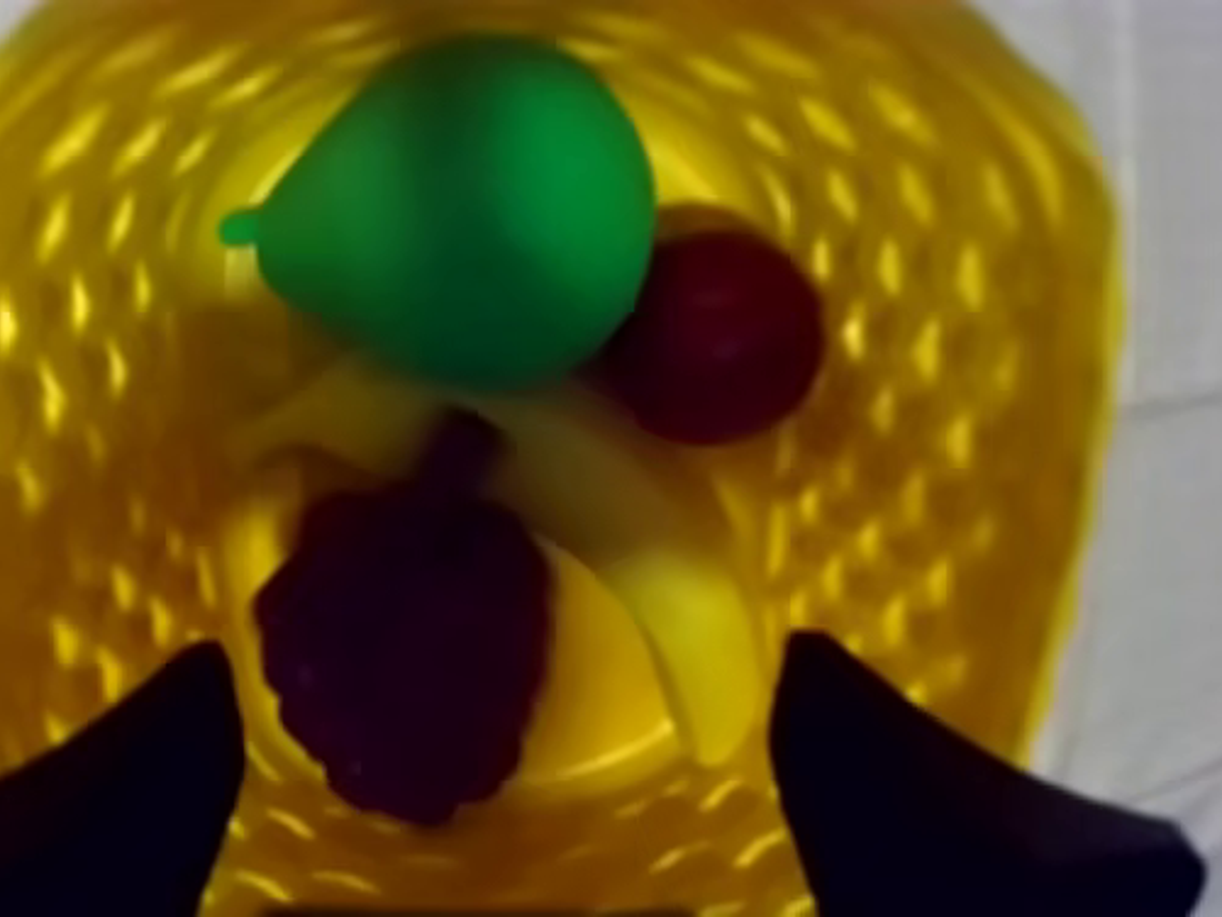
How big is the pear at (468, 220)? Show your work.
Actual size ≈ 6.3 cm
Edge pixels: (352, 98), (594, 352)
Size in the image = √((594 - 352)² + (352 - 98)²) = 351 px
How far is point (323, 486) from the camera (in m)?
0.210
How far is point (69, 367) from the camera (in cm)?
15.3
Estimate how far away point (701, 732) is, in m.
0.234
